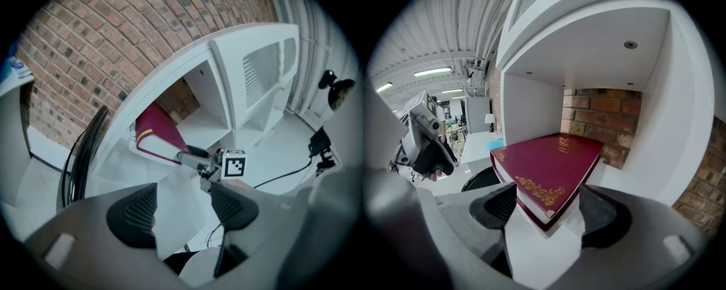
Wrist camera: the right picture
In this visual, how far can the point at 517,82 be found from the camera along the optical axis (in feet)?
0.597

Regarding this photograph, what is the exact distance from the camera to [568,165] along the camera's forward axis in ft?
0.370

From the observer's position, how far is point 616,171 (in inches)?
8.15

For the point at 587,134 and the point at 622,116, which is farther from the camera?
the point at 587,134

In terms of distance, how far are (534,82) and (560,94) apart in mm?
116

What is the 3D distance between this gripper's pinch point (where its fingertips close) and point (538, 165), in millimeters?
25

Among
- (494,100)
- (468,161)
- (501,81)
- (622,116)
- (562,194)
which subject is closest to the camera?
(562,194)

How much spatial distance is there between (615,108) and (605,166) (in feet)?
0.679

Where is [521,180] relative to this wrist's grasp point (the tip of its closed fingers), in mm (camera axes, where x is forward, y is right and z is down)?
(-12, -22, -10)

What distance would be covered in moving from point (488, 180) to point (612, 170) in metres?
0.397

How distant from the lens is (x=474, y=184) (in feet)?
0.697

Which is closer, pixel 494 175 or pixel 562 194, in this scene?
pixel 562 194

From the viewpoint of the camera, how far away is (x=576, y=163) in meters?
0.116

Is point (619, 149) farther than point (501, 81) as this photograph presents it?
Yes

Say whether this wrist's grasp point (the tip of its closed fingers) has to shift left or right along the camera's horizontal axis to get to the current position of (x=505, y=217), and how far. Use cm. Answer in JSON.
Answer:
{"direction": "left", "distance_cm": 3.0}

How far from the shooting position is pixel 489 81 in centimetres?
172.8

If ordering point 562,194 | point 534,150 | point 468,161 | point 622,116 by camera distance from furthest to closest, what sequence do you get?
point 468,161, point 622,116, point 534,150, point 562,194

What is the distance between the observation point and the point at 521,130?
0.234 metres

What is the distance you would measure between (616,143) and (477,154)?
1090mm

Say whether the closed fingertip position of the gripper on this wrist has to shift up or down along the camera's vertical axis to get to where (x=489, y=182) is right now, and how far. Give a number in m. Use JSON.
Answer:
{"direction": "down", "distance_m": 0.083}

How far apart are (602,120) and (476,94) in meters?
2.360

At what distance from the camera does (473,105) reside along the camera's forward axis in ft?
4.681

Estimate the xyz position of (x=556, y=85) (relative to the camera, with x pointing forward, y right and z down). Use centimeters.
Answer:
(24.4, 3.2, -18.6)

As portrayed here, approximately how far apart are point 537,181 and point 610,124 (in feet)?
1.084

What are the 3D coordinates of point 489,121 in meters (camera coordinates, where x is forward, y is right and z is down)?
(1.435, -1.088, -0.401)

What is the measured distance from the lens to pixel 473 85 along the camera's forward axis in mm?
1662

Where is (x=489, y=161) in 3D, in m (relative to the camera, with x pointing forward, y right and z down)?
(0.765, -0.570, 0.181)
